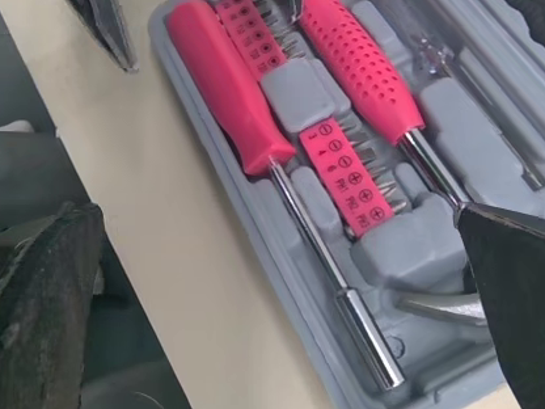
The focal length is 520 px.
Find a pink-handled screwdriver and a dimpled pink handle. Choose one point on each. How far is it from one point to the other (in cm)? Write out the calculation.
Pink-handled screwdriver: at (235, 100), depth ≈ 20.9 cm
Dimpled pink handle: at (357, 62), depth ≈ 20.7 cm
Offset in the image plane ≈ 5.1 cm
Depth offset = 20.9 - 20.7 = 0.2 cm
Distance = √(offset in the image plane² + depth offset²) = √(5.1² + 0.2²) = 5.1 cm
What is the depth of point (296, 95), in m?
0.209
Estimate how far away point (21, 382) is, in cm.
6.2
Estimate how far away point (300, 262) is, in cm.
18.8
